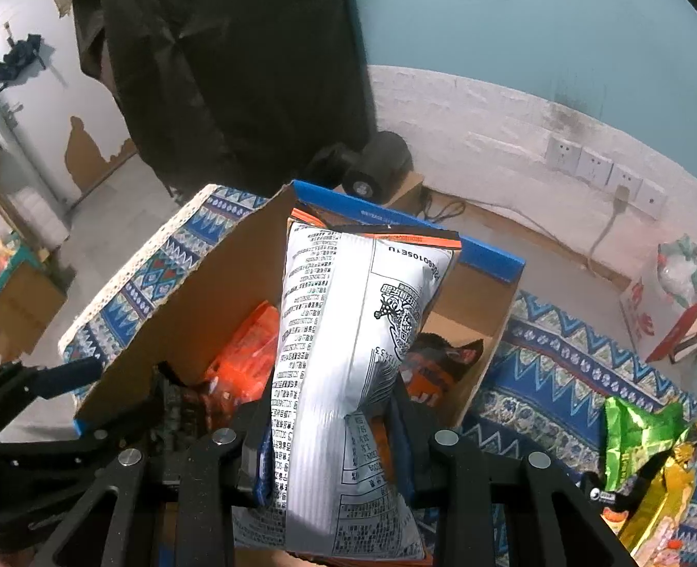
- Is the surface at column 219, row 499 or is the surface at column 427, row 447 the farther one from the camera?
- The surface at column 427, row 447 is more distant.
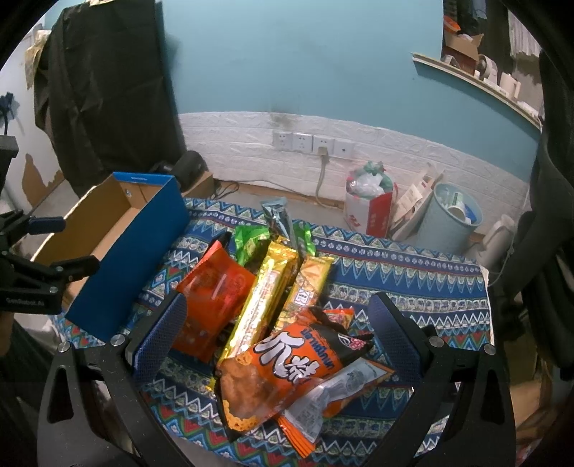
- Is the surface at column 351, row 105 or is the surface at column 302, row 324 the farther one from the camera?
- The surface at column 351, row 105 is more distant.
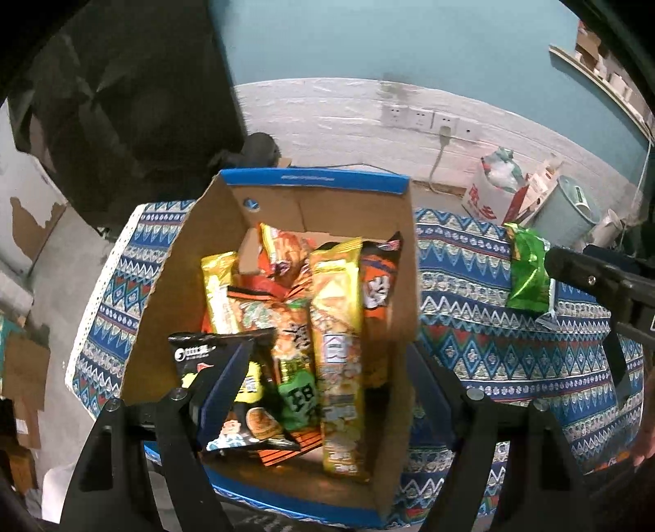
- Is the surface at column 395, row 368 or is the surface at column 389, row 108 the farther one from the camera?
- The surface at column 389, row 108 is more distant.
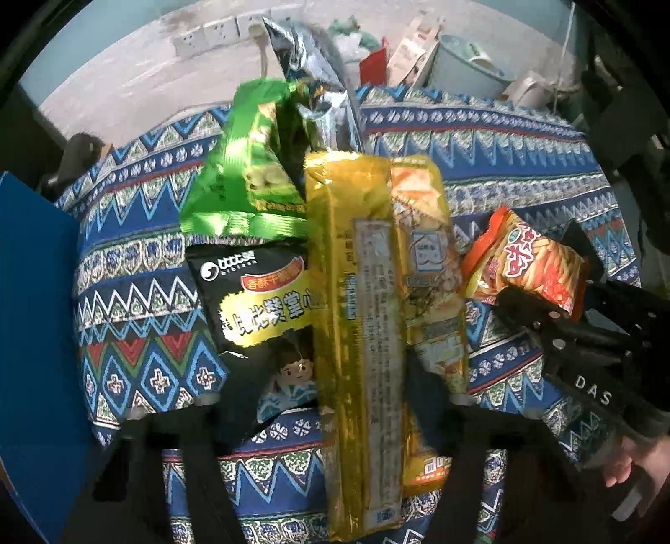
- Is the surface at column 480, row 146 or is the surface at column 503, row 289 the farther one from the camera?
- The surface at column 480, row 146 is more distant.
